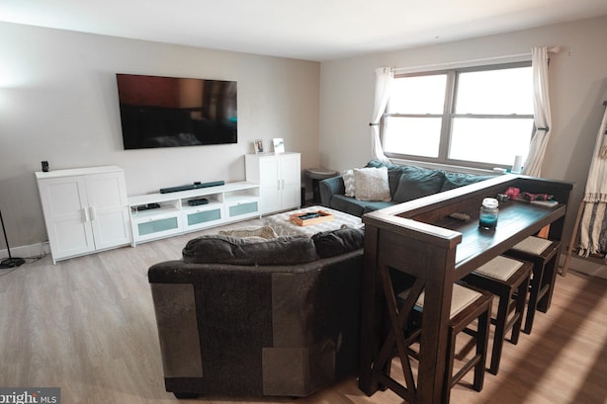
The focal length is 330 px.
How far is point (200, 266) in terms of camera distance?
1618 millimetres

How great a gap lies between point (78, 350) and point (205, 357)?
3.61 feet

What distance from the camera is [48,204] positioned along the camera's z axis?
3.28m

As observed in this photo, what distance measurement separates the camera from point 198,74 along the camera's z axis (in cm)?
443

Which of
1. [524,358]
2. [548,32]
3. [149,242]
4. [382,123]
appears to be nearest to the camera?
[524,358]

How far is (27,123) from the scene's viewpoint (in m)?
3.42

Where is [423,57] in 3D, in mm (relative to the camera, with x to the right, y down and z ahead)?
(1544, -1854, 4245)

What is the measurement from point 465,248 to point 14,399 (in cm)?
252

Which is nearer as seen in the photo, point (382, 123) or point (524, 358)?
point (524, 358)

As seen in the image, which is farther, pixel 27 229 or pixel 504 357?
pixel 27 229

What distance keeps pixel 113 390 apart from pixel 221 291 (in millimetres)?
950

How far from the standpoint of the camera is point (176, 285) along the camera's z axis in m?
1.62

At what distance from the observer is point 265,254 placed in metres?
1.63

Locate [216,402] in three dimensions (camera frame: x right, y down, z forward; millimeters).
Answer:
(-471, 1081, 1816)

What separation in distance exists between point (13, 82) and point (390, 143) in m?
4.47

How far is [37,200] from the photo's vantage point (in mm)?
3594

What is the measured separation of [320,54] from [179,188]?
2769 mm

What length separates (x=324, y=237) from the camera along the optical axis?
5.69ft

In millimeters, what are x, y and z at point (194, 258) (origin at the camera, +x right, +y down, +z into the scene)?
(-534, 276, 1646)

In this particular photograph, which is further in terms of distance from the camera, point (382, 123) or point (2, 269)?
point (382, 123)

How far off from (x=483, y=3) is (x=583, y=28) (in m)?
1.21

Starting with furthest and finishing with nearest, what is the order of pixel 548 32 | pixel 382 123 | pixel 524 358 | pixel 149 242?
pixel 382 123, pixel 149 242, pixel 548 32, pixel 524 358

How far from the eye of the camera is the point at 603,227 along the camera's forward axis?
303 cm
